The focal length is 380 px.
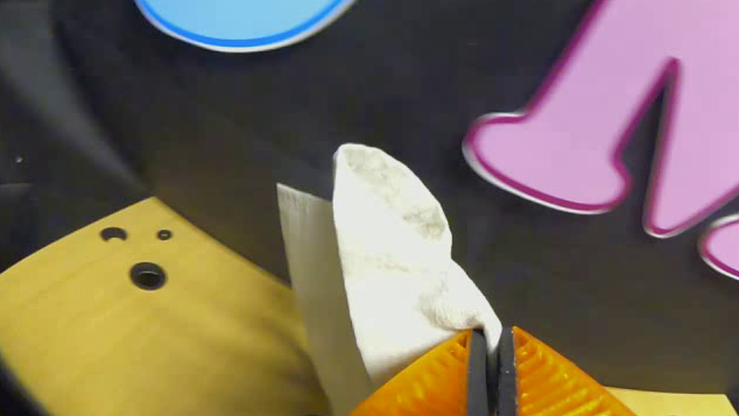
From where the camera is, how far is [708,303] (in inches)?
10.06

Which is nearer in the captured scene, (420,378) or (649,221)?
(420,378)

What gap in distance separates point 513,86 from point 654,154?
0.12 meters

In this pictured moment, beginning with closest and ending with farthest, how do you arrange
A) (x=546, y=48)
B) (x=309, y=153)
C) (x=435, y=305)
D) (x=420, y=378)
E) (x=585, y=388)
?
(x=585, y=388)
(x=420, y=378)
(x=435, y=305)
(x=546, y=48)
(x=309, y=153)

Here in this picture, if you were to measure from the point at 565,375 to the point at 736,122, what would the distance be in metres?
0.23

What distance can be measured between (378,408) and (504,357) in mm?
50

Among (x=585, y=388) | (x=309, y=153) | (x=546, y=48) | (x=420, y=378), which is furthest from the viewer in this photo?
(x=309, y=153)

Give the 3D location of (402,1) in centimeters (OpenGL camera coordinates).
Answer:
(1.2, 15.5, -21.5)

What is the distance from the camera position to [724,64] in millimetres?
138

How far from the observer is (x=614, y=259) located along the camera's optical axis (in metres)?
0.27

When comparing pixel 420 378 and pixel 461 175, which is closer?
pixel 420 378

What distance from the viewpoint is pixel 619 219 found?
243mm

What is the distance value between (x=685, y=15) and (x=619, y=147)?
115mm

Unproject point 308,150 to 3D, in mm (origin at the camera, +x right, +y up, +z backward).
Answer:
(-56, 55, -329)

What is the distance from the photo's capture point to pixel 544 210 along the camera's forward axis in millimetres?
270

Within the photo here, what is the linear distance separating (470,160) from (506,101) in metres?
0.06

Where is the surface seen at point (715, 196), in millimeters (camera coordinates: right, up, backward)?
(255, 2, -191)

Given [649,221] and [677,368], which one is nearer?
[649,221]

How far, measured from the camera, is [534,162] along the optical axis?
0.24 m

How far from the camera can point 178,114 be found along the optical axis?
1.247ft

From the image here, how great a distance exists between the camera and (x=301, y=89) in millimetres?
292

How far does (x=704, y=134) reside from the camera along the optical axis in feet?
0.56

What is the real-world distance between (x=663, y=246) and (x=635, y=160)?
0.10 m
